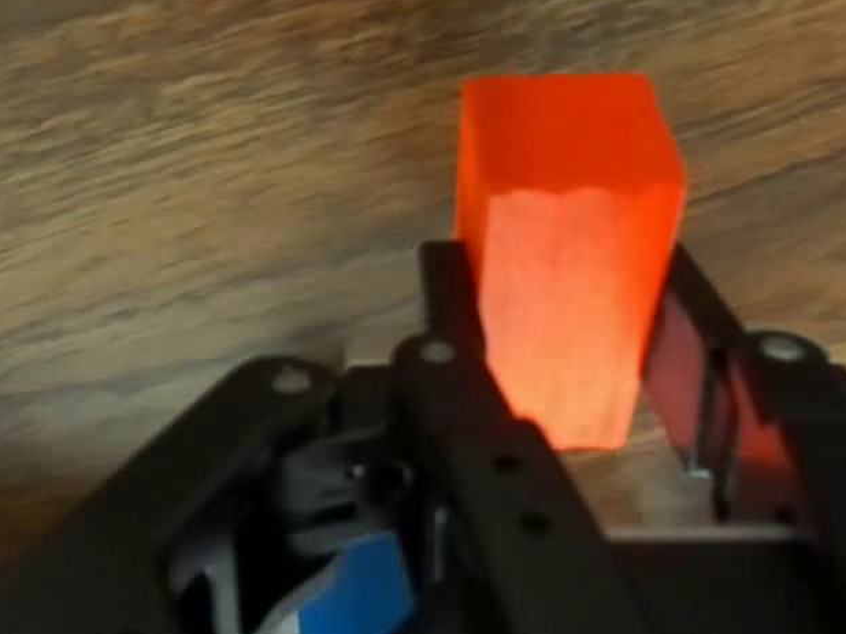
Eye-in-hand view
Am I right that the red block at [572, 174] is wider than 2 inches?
no
